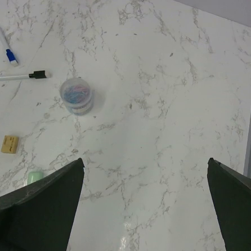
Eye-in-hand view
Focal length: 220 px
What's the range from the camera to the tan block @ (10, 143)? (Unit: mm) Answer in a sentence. Seen from the camera, the tan block @ (10, 143) lies at a depth of 412 mm.
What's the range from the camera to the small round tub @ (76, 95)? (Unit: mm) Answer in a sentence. Seen from the camera, the small round tub @ (76, 95) lies at a depth of 421 mm.
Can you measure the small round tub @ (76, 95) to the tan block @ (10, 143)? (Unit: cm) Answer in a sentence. The actual distance between the small round tub @ (76, 95) and the tan block @ (10, 143) is close to 15.5 cm.
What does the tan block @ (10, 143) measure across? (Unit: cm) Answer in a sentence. The physical width of the tan block @ (10, 143) comes out to 2.6 cm.
